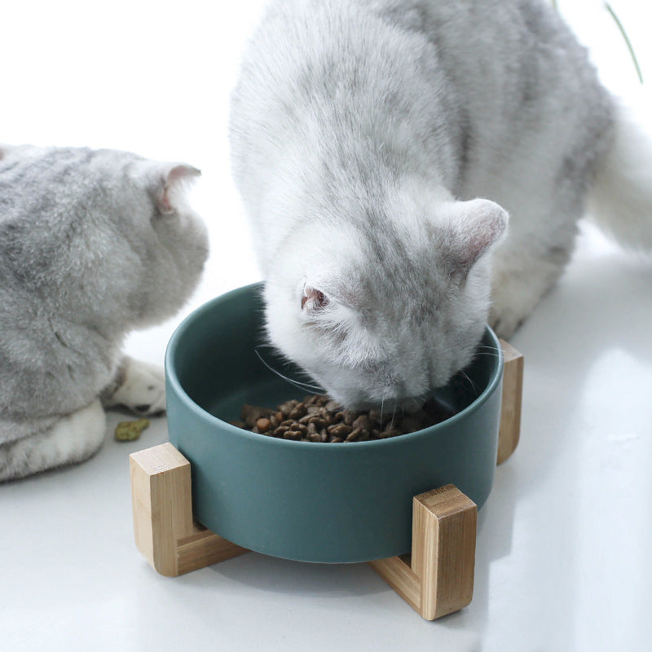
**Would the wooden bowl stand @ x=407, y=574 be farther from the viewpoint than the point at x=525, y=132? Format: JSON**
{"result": false}

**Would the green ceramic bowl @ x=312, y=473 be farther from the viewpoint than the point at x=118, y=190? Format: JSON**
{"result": false}

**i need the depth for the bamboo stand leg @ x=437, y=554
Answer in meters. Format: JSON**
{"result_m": 0.605}

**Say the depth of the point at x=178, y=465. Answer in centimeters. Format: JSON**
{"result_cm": 62.7}

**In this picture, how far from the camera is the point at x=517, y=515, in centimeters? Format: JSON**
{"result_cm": 69.5}

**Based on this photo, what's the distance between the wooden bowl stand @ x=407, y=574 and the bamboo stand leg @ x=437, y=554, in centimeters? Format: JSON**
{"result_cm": 3.5}

